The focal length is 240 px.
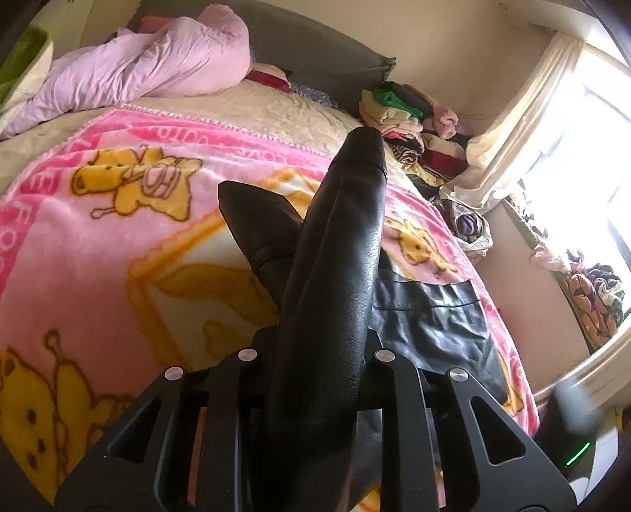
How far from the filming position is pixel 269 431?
0.191ft

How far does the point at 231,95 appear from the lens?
77.4 cm

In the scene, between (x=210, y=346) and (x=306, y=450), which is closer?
(x=306, y=450)

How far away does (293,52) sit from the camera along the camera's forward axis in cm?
126.5

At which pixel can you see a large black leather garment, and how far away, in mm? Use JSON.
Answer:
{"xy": [335, 276], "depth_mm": 80}

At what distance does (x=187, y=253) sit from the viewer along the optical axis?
24.1cm

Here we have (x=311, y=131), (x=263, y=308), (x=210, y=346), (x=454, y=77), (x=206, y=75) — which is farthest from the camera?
(x=454, y=77)

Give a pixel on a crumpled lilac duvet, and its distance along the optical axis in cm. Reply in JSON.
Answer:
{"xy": [150, 74], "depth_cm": 40.2}

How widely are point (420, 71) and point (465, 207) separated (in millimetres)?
1358

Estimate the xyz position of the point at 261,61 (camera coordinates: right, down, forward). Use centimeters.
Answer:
(-37.5, -135.1, 126.1)

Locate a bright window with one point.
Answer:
(583, 149)

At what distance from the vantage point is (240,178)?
372mm

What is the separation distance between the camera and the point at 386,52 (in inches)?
57.17

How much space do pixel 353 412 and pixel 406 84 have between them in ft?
7.295

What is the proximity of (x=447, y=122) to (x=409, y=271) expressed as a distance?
149.4cm

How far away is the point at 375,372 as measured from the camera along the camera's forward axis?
0.247 feet

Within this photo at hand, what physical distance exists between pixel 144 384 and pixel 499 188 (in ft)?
6.827

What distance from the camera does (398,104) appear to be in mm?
1315

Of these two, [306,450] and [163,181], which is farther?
[163,181]

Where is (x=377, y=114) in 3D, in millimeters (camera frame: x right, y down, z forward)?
(418, -948, 1390)
